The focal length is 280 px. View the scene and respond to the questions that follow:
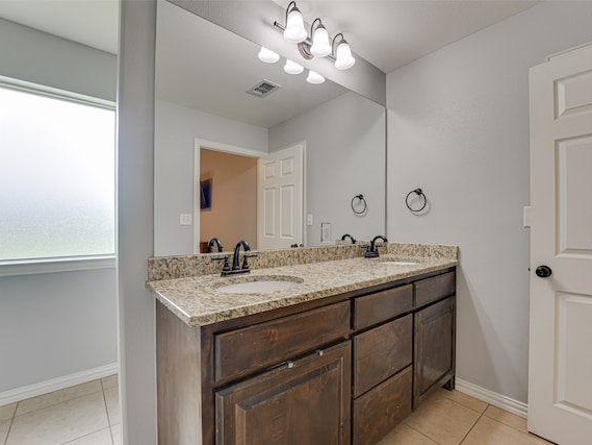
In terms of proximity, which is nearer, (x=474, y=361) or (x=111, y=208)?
(x=474, y=361)

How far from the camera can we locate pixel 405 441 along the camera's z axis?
1.44 m

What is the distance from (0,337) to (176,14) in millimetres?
2147

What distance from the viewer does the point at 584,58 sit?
130 cm

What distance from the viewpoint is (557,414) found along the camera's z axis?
1389 mm

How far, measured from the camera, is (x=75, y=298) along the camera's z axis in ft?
6.56

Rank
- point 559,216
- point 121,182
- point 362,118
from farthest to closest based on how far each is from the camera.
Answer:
point 362,118
point 559,216
point 121,182

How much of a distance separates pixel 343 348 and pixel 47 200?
2.20 metres

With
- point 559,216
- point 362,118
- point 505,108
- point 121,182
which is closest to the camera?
point 121,182

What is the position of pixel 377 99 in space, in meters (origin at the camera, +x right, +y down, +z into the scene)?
(0.66, -0.99, 2.23)

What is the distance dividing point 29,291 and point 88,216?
1.94 feet

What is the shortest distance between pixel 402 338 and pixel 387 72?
2042 mm

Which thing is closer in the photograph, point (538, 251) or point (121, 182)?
point (121, 182)

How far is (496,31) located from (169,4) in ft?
6.26

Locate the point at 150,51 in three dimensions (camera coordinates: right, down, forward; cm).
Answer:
(-64, -75, 124)

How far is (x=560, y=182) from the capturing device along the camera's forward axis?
4.52 ft

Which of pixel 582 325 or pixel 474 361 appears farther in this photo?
pixel 474 361

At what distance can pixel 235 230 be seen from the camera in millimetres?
1542

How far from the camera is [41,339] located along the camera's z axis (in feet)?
6.18

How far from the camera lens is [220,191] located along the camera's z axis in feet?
4.89

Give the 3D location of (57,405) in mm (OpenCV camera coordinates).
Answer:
(-1480, 1140, 1765)

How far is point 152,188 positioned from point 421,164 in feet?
5.91

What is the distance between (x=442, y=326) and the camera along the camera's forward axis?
176cm
